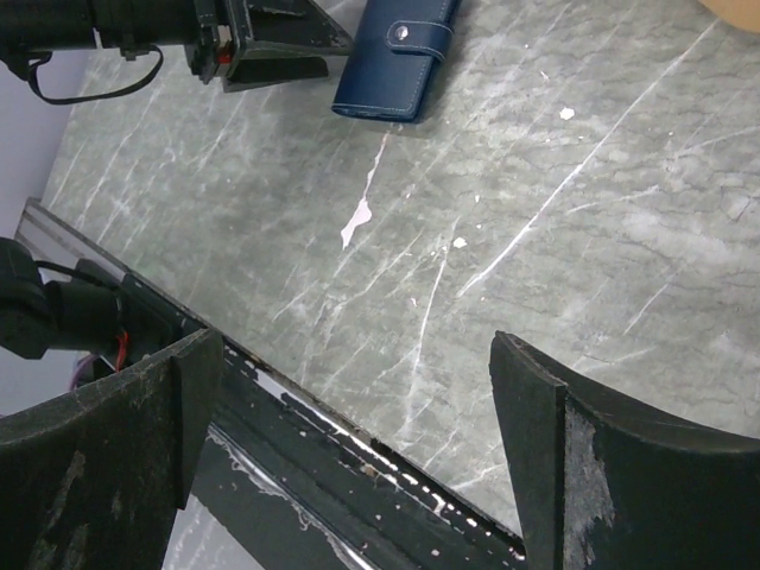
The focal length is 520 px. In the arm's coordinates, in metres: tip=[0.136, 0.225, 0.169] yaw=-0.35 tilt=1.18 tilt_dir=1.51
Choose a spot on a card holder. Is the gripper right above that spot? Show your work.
Card holder: at (405, 26)
Going straight down, the gripper lands at: (533, 372)
Offset right in the picture ≈ -0.060 m
Offset up in the picture ≈ 0.224 m
Picture right, in the arm's axes = (cos(yaw), sin(yaw)) = (cos(-0.35), sin(-0.35)) = (0.939, -0.343)
Picture up, in the arm's axes = (-sin(yaw), cos(yaw)) = (0.343, 0.939)
Move = offset right × picture right + offset up × picture up = -0.060 × (0.939, -0.343) + 0.224 × (0.343, 0.939) = (0.020, 0.231) m
Target = tip + move = (0.136, 0.225) + (0.020, 0.231) = (0.156, 0.456) m
Length of the move = √(0.020² + 0.231²) = 0.232 m
Lined up (within 0.02 m)? 0.232 ≥ 0.02, so no
